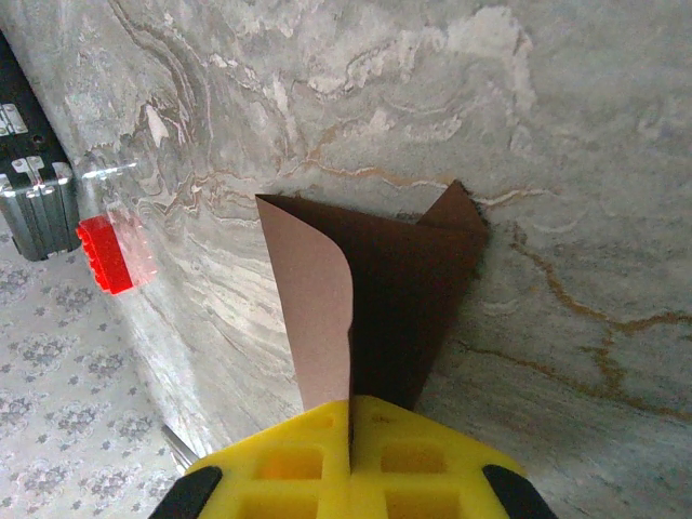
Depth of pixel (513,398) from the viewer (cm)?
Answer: 9.0 centimetres.
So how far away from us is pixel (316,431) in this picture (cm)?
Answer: 7.5 centimetres.
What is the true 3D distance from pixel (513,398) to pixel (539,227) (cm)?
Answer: 4.0 centimetres.
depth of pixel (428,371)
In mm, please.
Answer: 108 millimetres.
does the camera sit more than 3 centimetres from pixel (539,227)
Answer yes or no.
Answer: Yes.
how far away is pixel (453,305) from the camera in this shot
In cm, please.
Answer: 9.1 centimetres.
